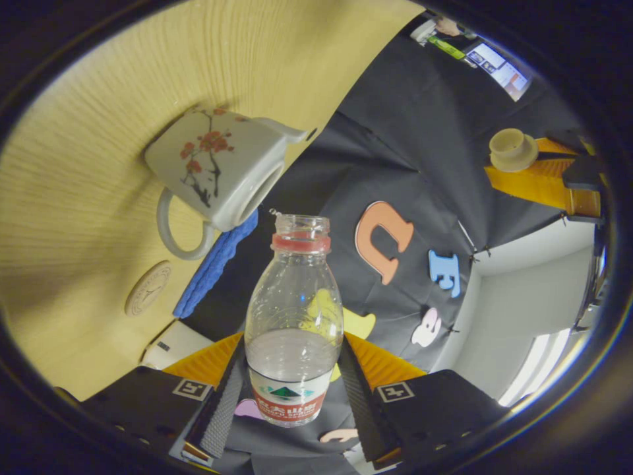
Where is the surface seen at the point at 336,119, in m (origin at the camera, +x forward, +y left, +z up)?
(0.773, -0.099, 0.576)

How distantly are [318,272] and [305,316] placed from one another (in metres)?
0.03

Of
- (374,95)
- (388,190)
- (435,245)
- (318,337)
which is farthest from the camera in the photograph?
(435,245)

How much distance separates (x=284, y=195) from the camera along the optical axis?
0.71m

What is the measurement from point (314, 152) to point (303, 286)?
800 millimetres

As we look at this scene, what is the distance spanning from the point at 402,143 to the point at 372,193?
0.29 m

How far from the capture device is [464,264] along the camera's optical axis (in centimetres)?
117.9

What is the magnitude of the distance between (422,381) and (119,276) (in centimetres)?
29.8

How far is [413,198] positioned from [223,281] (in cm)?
93.7

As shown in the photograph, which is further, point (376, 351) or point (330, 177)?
point (330, 177)

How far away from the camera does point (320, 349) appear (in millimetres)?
101

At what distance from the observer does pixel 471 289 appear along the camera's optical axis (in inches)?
47.67

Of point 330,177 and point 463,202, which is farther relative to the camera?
point 463,202

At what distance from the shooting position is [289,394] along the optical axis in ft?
0.33

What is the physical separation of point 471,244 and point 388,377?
5.280 feet

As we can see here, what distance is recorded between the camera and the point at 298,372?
9.8 centimetres

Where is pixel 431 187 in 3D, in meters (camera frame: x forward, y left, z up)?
(0.978, -0.619, 0.305)

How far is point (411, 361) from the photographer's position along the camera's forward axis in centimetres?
84.2

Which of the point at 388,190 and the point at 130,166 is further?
the point at 388,190

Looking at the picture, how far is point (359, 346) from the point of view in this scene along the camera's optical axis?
11.3 cm

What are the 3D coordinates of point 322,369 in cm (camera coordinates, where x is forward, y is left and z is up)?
(10.2, -0.6, -8.9)

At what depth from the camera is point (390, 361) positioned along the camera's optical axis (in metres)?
0.09

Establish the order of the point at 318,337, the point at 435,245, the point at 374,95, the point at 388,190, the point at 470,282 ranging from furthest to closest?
the point at 470,282 → the point at 435,245 → the point at 388,190 → the point at 374,95 → the point at 318,337
